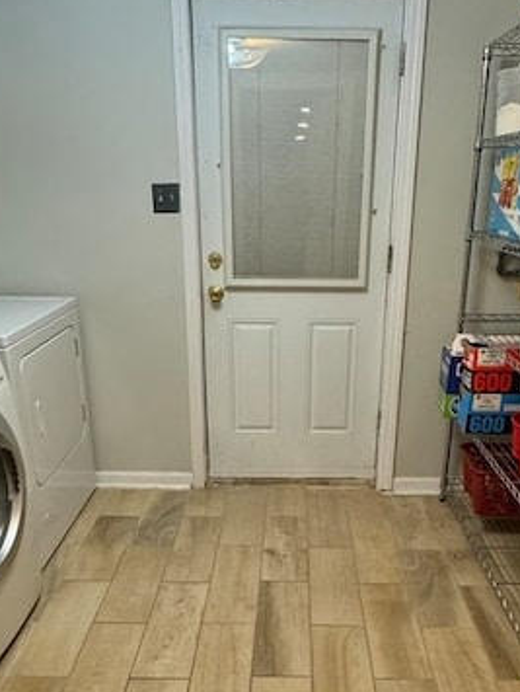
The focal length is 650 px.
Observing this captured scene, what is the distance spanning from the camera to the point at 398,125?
8.73ft

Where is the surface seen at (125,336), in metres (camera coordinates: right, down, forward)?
(-0.57, -0.01, 2.84)

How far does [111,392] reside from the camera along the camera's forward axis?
289cm

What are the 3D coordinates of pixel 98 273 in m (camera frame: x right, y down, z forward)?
(-0.66, -0.26, 2.78)

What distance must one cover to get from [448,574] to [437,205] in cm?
143

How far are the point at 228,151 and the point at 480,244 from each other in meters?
1.07

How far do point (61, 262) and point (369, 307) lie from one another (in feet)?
4.22

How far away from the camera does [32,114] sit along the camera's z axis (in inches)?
105

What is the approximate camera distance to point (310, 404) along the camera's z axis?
293cm

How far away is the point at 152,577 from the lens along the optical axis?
7.41 ft

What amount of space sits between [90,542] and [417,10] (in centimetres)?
232

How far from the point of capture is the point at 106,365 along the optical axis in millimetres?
2860

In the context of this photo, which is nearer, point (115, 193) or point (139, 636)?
point (139, 636)

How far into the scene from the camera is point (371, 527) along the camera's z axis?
2.59 meters

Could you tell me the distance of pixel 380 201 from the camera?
275cm

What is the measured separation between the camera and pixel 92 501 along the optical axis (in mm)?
2846

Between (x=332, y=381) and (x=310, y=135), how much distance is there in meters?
1.00

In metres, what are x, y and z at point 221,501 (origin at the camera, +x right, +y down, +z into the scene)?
(-0.17, 0.72, 2.83)

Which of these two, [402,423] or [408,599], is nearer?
[408,599]

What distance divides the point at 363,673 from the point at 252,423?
138 centimetres

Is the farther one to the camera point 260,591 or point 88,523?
point 88,523
